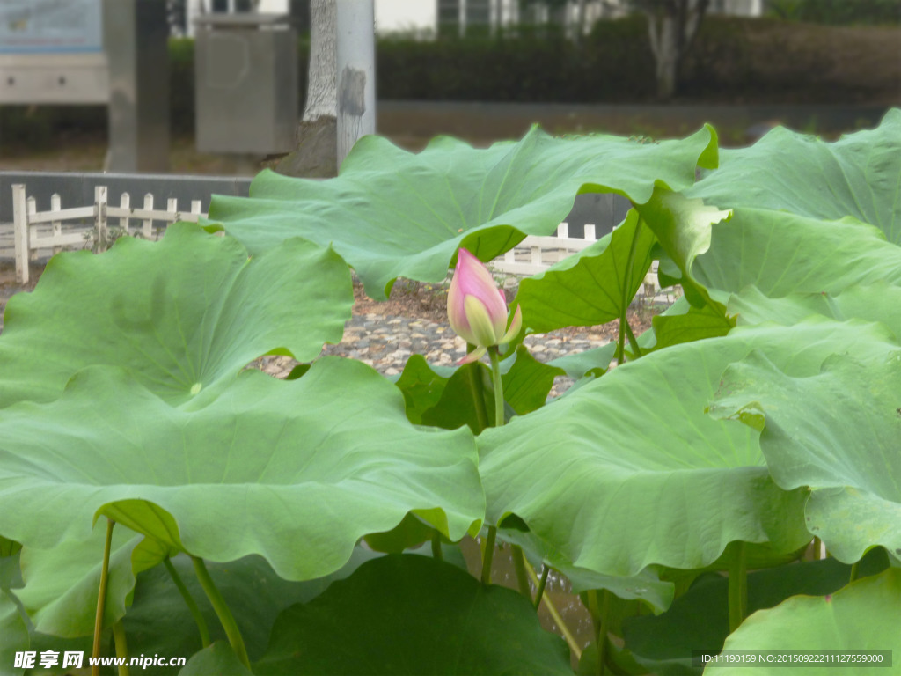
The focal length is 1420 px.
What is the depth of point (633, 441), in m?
1.439
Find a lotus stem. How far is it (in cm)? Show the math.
Pixel: (498, 422)
Edge pixels: (487, 584), (496, 347)
Apparent size = √((496 − 487)² + (584 − 347)²) = 237 px
True size ≈ 25.2 cm
Distance = focal length × true size / apparent size = 1420 × 25.2 / 237 = 151.0 cm
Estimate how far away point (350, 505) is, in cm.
135.7
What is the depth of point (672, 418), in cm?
145.2
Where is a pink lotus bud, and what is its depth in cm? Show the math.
Pixel: (479, 307)
Edge pixels: (459, 250), (492, 346)
Apparent size = √((492 − 459)² + (346 − 250)²) = 102 px
True size ≈ 10.9 cm
Distance = focal length × true size / apparent size = 1420 × 10.9 / 102 = 151.7 cm
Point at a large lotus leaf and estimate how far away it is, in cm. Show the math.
Pixel: (451, 198)
Edge pixels: (228, 231), (714, 158)
Apparent size = √((714 − 228)² + (231 − 158)²) = 491 px
True size ≈ 58.3 cm
Distance = focal length × true size / apparent size = 1420 × 58.3 / 491 = 168.6 cm
